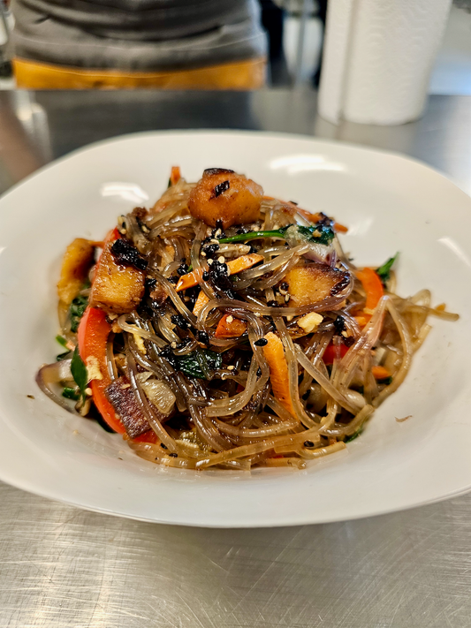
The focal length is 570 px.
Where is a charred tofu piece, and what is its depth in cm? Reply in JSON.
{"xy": [116, 284], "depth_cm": 23.8}
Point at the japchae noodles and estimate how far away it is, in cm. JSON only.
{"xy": [228, 330], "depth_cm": 23.3}
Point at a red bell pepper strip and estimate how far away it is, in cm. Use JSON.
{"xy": [97, 350], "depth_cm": 24.7}
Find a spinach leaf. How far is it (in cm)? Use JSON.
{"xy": [304, 231], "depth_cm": 24.8}
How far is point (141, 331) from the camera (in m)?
0.242
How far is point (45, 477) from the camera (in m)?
0.189
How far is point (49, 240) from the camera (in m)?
0.293
